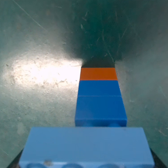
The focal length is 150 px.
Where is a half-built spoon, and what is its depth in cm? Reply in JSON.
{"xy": [100, 108], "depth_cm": 9.9}
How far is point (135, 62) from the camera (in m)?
0.137
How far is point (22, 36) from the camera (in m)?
0.132
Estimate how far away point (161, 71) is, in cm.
14.0
